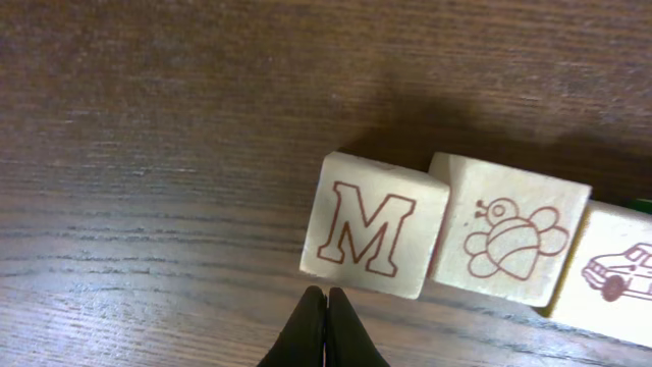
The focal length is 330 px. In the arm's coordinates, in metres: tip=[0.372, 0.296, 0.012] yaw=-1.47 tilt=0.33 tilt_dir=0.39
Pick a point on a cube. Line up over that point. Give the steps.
Cube: at (601, 304)
Spot straight below the gripper: (328, 276)
Error right in the picture ≈ 0.066 m
Error up in the picture ≈ 0.009 m (measured parallel to the ground, though from here the point appears below the landing spot)
Picture right, in the arm's axes = (cos(yaw), sin(yaw)) = (cos(-1.47), sin(-1.47)) = (0.101, -0.995)
Picture up, in the arm's axes = (-sin(yaw), cos(yaw)) = (0.995, 0.101)
Move = error right × picture right + error up × picture up = 0.066 × (0.101, -0.995) + 0.009 × (0.995, 0.101) = (0.016, -0.065) m
Target = tip + move = (0.372, 0.296) + (0.016, -0.065) = (0.388, 0.231) m
Length of the move = √(0.016² + (-0.065)²) = 0.067 m
Already lined up (within 0.02 m)? 0.067 ≥ 0.02, so no
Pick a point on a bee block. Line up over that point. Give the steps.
Bee block: at (514, 207)
Spot straight below the gripper: (328, 276)
Error right in the picture ≈ 0.044 m
Error up in the picture ≈ 0.032 m
Picture right, in the arm's axes = (cos(yaw), sin(yaw)) = (cos(-1.47), sin(-1.47)) = (0.101, -0.995)
Picture up, in the arm's axes = (-sin(yaw), cos(yaw)) = (0.995, 0.101)
Move = error right × picture right + error up × picture up = 0.044 × (0.101, -0.995) + 0.032 × (0.995, 0.101) = (0.036, -0.041) m
Target = tip + move = (0.372, 0.296) + (0.036, -0.041) = (0.408, 0.255) m
Length of the move = √(0.036² + (-0.041)²) = 0.055 m
Already lined up (within 0.02 m)? 0.055 ≥ 0.02, so no
